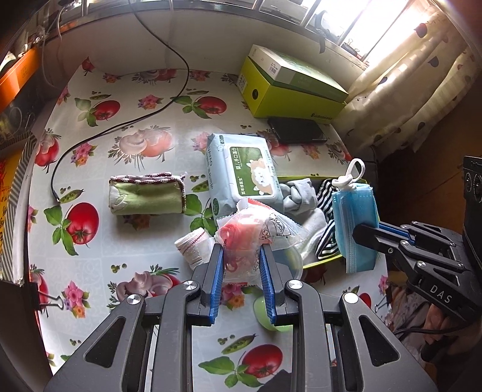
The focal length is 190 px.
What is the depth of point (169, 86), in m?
0.368
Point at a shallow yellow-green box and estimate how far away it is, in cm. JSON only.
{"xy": [267, 99], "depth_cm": 35.3}
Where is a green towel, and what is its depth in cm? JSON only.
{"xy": [158, 194], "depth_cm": 23.3}
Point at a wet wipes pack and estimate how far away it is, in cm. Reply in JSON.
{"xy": [238, 161], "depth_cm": 25.1}
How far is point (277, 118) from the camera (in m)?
0.409
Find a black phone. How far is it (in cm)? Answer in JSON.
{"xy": [292, 131], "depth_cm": 40.4}
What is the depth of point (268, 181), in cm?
25.1
